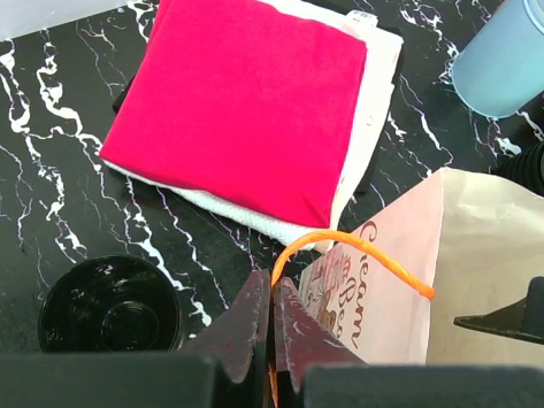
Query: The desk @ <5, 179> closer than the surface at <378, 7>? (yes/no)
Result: yes
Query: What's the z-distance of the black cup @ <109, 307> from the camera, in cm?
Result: 37.0 cm
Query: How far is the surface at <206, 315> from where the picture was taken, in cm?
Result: 43.8 cm
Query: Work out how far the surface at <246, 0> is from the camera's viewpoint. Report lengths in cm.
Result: 49.9 cm
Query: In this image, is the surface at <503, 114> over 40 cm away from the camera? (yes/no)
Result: yes
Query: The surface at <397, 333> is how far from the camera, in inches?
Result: 8.5 in
